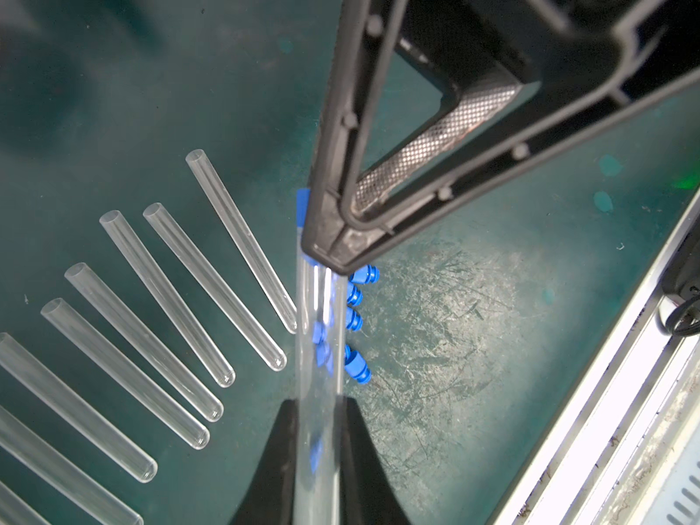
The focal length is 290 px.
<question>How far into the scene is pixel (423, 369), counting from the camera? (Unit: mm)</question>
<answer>Roughly 235 millimeters.</answer>
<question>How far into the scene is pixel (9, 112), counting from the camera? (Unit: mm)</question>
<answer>Roughly 196 millimeters.</answer>
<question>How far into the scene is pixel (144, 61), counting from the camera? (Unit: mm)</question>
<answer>Roughly 211 millimeters.</answer>
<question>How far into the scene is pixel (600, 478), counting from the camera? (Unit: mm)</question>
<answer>Roughly 251 millimeters.</answer>
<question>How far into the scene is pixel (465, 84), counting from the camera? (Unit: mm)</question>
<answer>Roughly 81 millimeters.</answer>
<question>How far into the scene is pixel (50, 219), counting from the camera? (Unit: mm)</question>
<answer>Roughly 198 millimeters.</answer>
